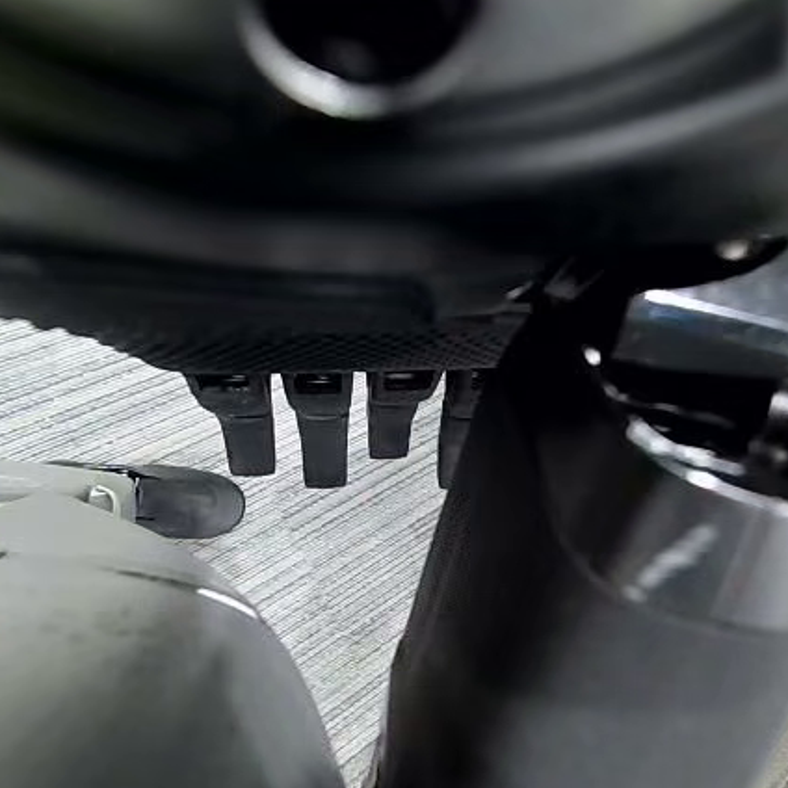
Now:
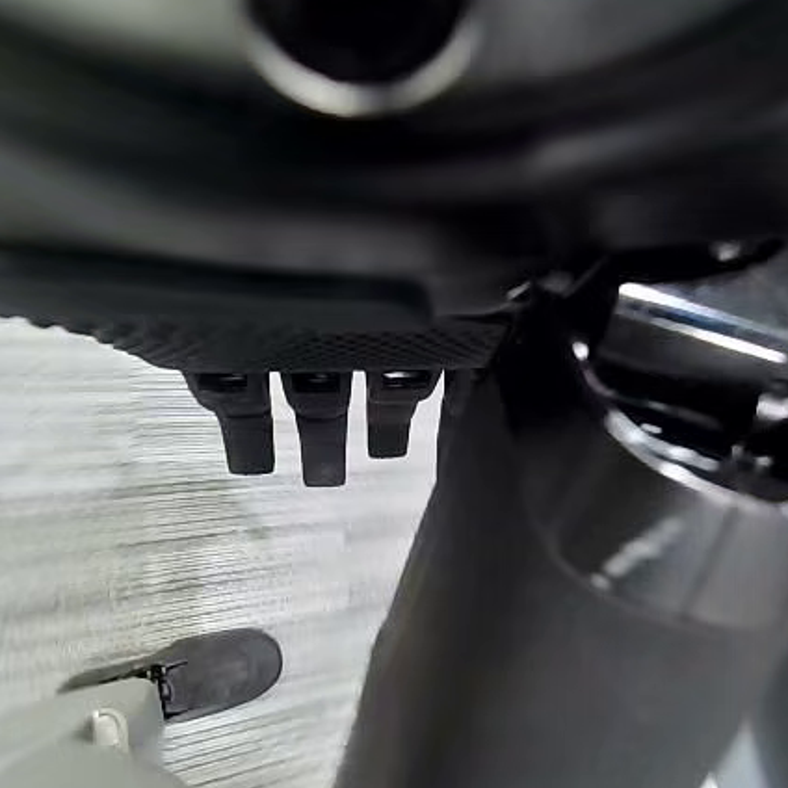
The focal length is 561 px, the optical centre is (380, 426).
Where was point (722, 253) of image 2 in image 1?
on the gripper
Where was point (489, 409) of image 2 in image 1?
on the gripper
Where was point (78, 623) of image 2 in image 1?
hidden
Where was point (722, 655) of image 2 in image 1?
on the gripper
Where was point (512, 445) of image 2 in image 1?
on the gripper
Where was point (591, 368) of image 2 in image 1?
on the gripper
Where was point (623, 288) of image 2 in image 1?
moved
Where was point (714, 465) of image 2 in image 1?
on the gripper
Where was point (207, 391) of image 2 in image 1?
on the gripper
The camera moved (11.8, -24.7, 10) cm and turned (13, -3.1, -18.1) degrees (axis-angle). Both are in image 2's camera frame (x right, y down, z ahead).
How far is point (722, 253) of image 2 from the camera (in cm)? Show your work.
Same point in image 1: it moves with the camera, so can't triangulate
Estimated depth ≈ 5.8 cm
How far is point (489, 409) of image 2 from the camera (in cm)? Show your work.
Same point in image 1: it moves with the camera, so can't triangulate
Estimated depth ≈ 6.9 cm
